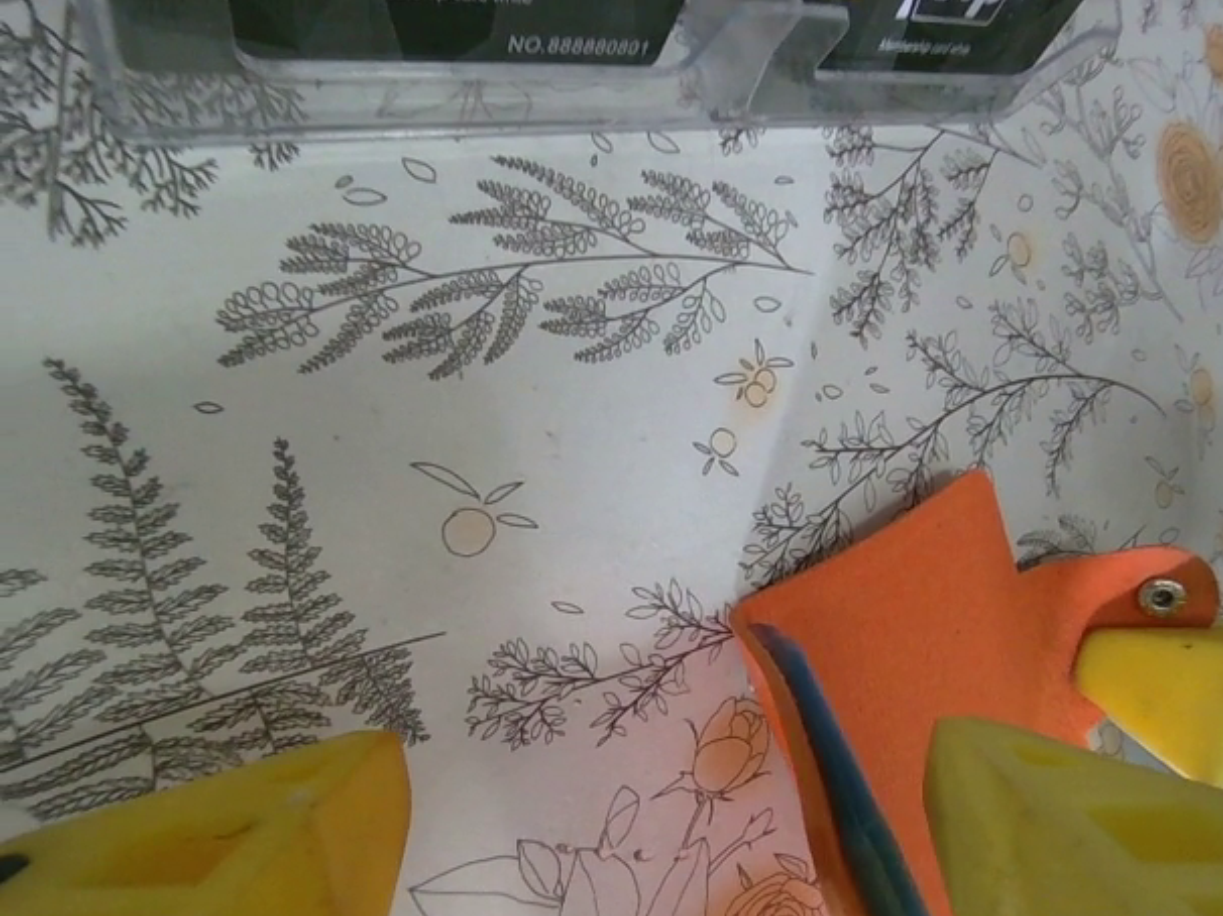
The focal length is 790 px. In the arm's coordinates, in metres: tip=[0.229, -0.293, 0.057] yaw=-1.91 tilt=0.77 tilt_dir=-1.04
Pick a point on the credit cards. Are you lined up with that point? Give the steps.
Credit cards: pixel (447, 21)
Where the gripper would land if lowered vertically: (532, 709)
Offset right in the image ≈ -0.021 m
Offset up in the image ≈ 0.104 m
Image right, in the arm's axes = (cos(yaw), sin(yaw)) = (cos(-1.91), sin(-1.91)) = (-0.333, -0.943)
Image up, in the arm's axes = (-sin(yaw), cos(yaw)) = (0.943, -0.333)
Move = offset right × image right + offset up × image up = -0.021 × (-0.333, -0.943) + 0.104 × (0.943, -0.333) = (0.105, -0.015) m
Goal = tip + move = (0.229, -0.293) + (0.105, -0.015) = (0.334, -0.308) m
Distance to move = √(0.105² + (-0.015)²) = 0.106 m
Lined up (within 0.02 m)? 0.106 ≥ 0.02, so no
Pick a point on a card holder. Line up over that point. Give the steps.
Card holder: pixel (505, 95)
Where the gripper would land if lowered vertically: (532, 709)
Offset right in the image ≈ -0.007 m
Offset up in the image ≈ 0.102 m
Image right, in the arm's axes = (cos(yaw), sin(yaw)) = (cos(-1.91), sin(-1.91)) = (-0.333, -0.943)
Image up, in the arm's axes = (-sin(yaw), cos(yaw)) = (0.943, -0.333)
Move = offset right × image right + offset up × image up = -0.007 × (-0.333, -0.943) + 0.102 × (0.943, -0.333) = (0.099, -0.027) m
Goal = tip + move = (0.229, -0.293) + (0.099, -0.027) = (0.328, -0.320) m
Distance to move = √(0.099² + (-0.027)²) = 0.103 m
Lined up to begin with (within 0.02 m)? 0.103 ≥ 0.02, so no
